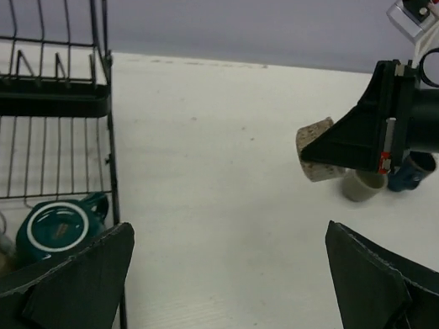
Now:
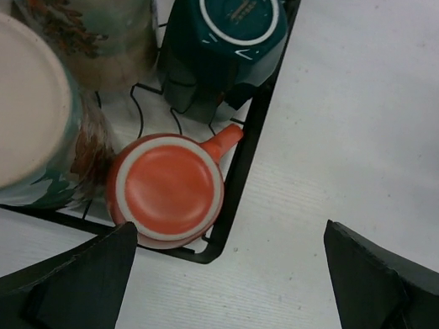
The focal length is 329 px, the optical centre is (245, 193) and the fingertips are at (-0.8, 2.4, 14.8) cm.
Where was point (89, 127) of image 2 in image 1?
out of view
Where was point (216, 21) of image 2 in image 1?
[44, 244]
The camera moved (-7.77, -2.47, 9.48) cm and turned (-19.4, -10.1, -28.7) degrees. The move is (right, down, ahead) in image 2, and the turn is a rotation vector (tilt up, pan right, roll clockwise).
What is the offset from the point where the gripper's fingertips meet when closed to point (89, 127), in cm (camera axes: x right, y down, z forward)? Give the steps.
Same point in image 1: out of view, so can't triangulate
Estimated depth ≈ 16.5 cm
Right of the camera = (x − centre x) × depth ÷ focal length = (89 − 245) × 16.5 ÷ 329 = -7.8 cm
Down from the camera = (y − centre y) × depth ÷ focal length = (127 − 193) × 16.5 ÷ 329 = -3.3 cm
Offset = (right, down, depth) − fingertips = (-7.8, -3.3, 16.5) − (-0.8, 2.4, 14.8) = (-7.0, -5.7, 1.7) cm
Between the fingers? no
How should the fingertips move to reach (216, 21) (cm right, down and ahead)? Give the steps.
Same point in image 1: (44, 244)
Lens distortion: small
With the camera's turn undone = (44, 244) rotated by (19.4, 10.1, 28.7) degrees = (134, 50)
Disparity in x = 134 − 216 = -82 px
Pixels from centre = 134 − 245 = -111 px
Depth = (focal length × move right − pixels from centre × move ahead) ÷ disparity = (329 × (-7.77) − (-111) × 9.48) ÷ (-82) = (-2556.33 − (-1052.28)) ÷ (-82) = -1504.05 ÷ (-82) = 18.3 cm
Right of the camera = (x − centre x) × depth ÷ focal length = (216 − 245) × 18.3 ÷ 329 = -1.6 cm
Down from the camera = (y − centre y) × depth ÷ focal length = (21 − 193) × 18.3 ÷ 329 = -9.6 cm
Offset = (right, down, depth) − fingertips = (-1.6, -9.6, 18.3) − (-0.8, 2.4, 14.8) = (-0.8, -12.0, 3.5) cm
Between the fingers? no
